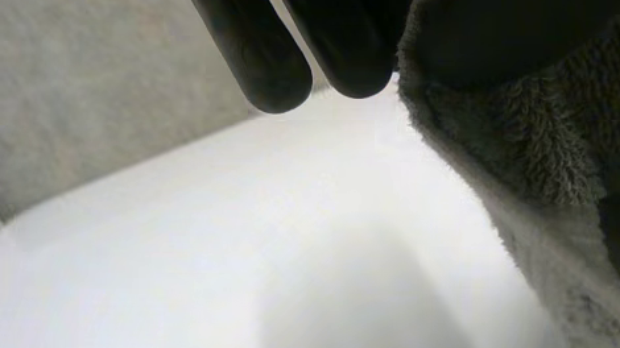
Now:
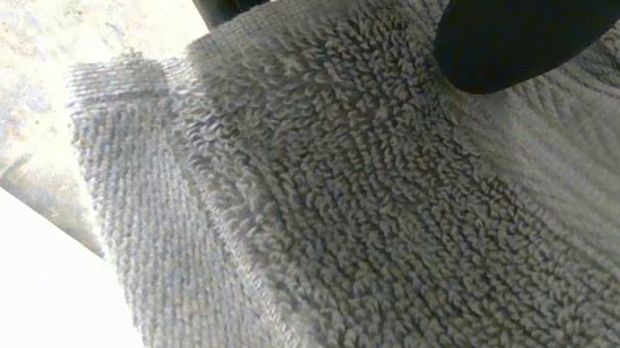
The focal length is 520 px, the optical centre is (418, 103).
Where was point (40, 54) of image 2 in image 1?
[11, 37]
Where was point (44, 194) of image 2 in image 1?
out of view
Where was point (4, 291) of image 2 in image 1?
out of view
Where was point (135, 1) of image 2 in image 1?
[104, 22]
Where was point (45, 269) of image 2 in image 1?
out of view
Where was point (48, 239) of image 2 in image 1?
out of view
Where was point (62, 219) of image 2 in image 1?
out of view
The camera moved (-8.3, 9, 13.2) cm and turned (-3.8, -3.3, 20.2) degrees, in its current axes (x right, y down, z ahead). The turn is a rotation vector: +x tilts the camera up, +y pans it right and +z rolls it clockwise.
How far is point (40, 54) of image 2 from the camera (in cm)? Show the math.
Match in image 1: (11, 37)
Lens distortion: small
With the camera's turn undone = (11, 37) rotated by (3.8, 3.3, -20.2) degrees = (53, 140)
Shift in y = 140 - 54 = 86 px
Pixels from centre = 140 - 103 = 37 px
Depth = (focal length × move down - pixels from centre × move ahead) / shift = (520 × 9 - 37 × 13.2) / 86 = (4680 - 488.4) / 86 = 4191.6 / 86 = 48.7 cm
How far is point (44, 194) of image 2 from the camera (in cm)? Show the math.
Match in image 1: out of view, so can't triangulate
Depth ≈ 50.8 cm
